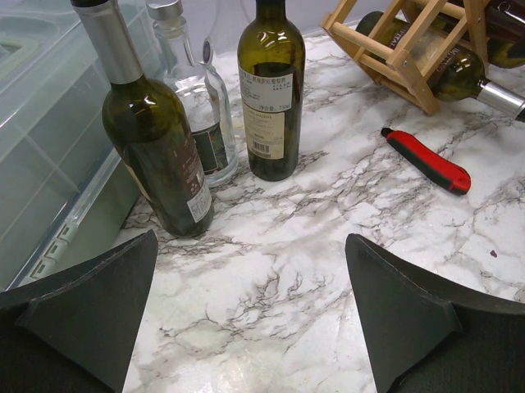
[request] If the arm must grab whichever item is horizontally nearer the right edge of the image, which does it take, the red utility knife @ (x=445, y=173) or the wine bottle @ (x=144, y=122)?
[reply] the red utility knife
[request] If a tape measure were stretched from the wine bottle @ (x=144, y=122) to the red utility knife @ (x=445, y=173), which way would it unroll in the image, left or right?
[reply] right
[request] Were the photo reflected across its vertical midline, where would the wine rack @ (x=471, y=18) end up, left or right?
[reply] left
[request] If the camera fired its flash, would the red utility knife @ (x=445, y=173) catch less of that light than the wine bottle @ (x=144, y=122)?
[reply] yes
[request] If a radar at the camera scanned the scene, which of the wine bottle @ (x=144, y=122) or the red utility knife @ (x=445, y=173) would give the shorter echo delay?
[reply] the wine bottle
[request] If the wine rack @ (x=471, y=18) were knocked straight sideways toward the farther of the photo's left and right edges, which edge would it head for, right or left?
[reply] left
